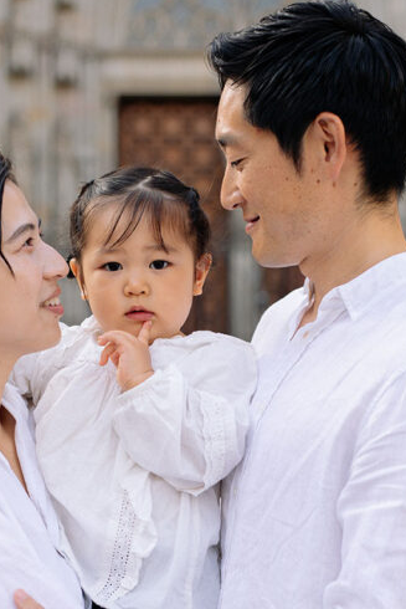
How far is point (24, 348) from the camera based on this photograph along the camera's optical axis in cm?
149

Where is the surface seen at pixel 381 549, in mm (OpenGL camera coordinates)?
(170, -233, -1166)

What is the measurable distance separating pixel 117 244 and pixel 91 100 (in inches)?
457

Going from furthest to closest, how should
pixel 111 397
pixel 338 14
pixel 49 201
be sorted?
pixel 49 201
pixel 111 397
pixel 338 14

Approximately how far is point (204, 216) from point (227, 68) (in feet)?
1.71

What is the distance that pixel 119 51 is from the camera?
13352 millimetres

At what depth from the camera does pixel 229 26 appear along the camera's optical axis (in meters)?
13.8

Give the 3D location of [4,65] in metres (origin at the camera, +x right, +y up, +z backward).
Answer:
(-2.02, 2.42, -12.74)

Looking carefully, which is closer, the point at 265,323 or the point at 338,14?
the point at 338,14

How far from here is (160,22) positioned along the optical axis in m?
13.6

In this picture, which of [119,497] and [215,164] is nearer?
[119,497]

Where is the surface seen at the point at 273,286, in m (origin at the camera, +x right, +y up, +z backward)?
(0.74, 0.19, -13.00)

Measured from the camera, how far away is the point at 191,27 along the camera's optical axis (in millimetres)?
13725

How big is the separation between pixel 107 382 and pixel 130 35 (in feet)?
40.4

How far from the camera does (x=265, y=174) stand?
1.41 m

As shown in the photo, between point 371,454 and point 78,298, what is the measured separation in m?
10.4

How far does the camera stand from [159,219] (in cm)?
182

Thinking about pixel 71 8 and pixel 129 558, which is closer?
pixel 129 558

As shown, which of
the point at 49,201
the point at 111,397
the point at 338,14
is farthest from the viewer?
the point at 49,201

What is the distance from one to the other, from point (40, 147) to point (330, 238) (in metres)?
11.6

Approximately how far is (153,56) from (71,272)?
11.7m

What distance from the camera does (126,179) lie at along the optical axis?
1854 millimetres

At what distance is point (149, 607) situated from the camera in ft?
4.72
